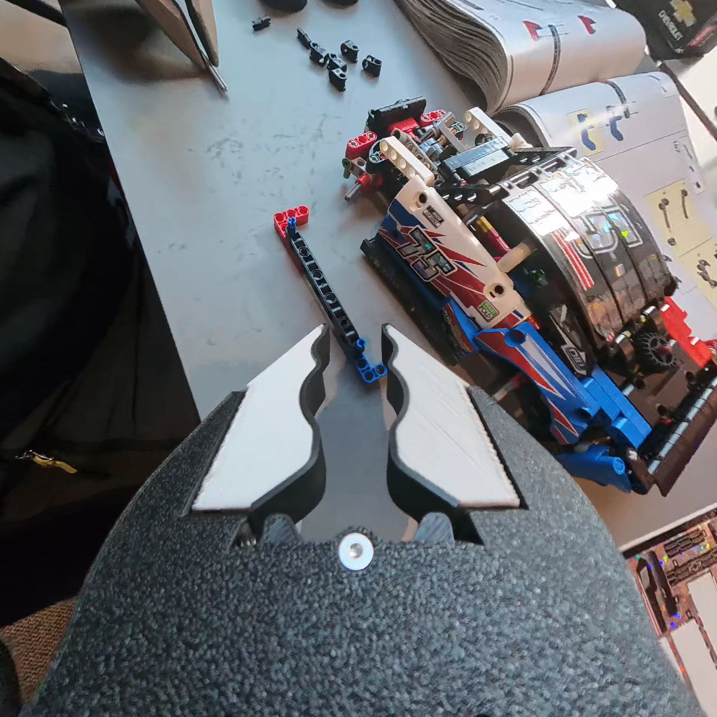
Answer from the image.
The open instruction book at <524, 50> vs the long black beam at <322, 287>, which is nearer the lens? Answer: the long black beam
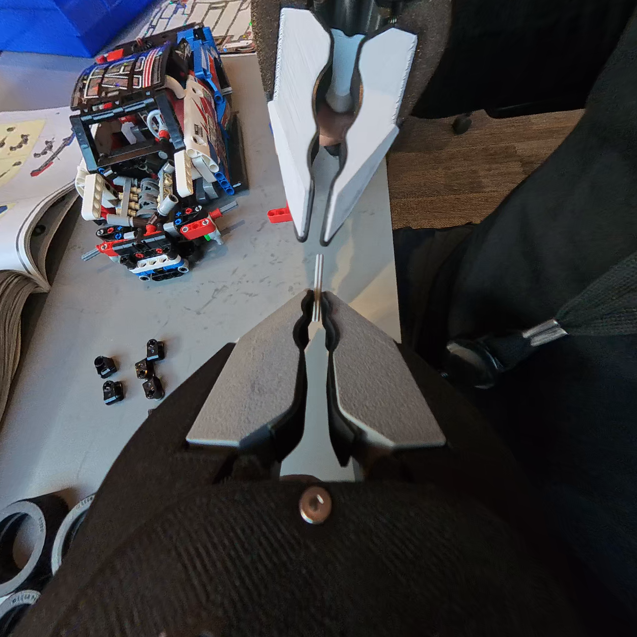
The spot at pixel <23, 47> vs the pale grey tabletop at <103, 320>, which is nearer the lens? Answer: the pale grey tabletop at <103, 320>
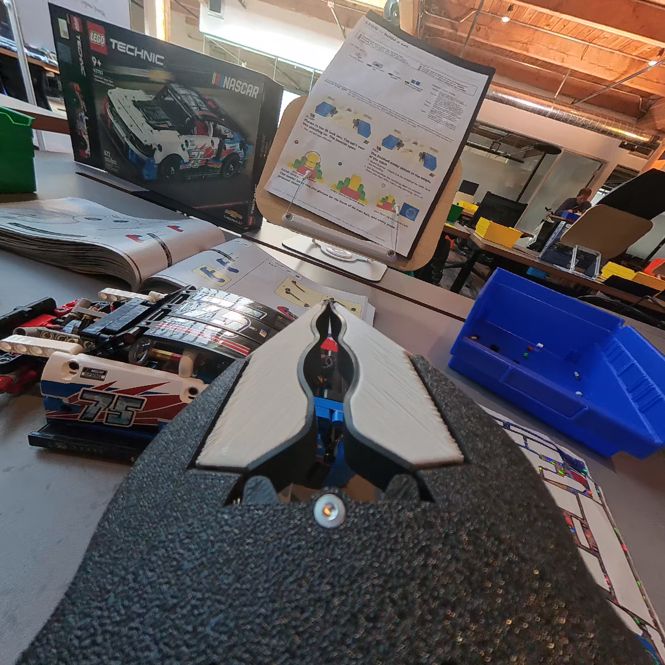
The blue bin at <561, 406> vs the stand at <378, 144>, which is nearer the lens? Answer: the blue bin
